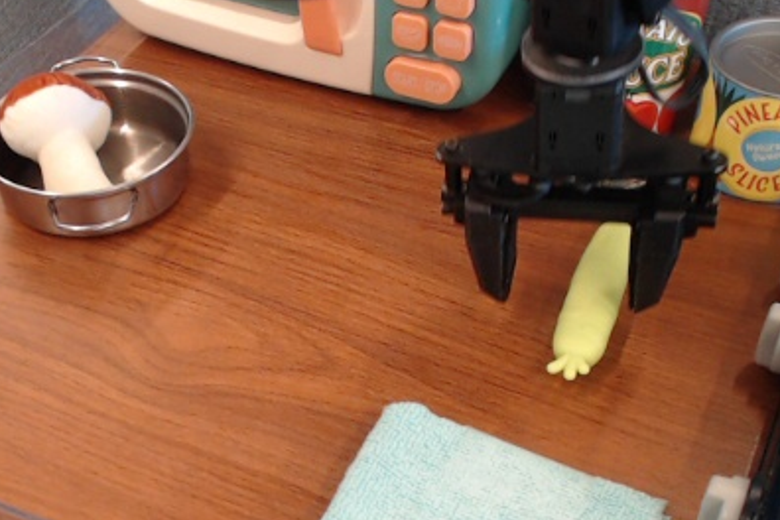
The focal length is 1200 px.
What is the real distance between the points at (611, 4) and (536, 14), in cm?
2.7
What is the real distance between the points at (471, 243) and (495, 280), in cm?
2.1
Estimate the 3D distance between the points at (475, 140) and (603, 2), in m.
0.084
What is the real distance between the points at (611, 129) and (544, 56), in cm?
3.5
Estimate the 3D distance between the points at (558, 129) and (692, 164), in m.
0.050
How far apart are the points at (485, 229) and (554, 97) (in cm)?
6.3
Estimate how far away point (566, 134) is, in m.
0.417
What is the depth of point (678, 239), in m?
0.435
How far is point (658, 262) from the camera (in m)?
0.445
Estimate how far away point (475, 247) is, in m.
0.460
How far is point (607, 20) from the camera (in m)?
0.378
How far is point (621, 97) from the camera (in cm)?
40.3
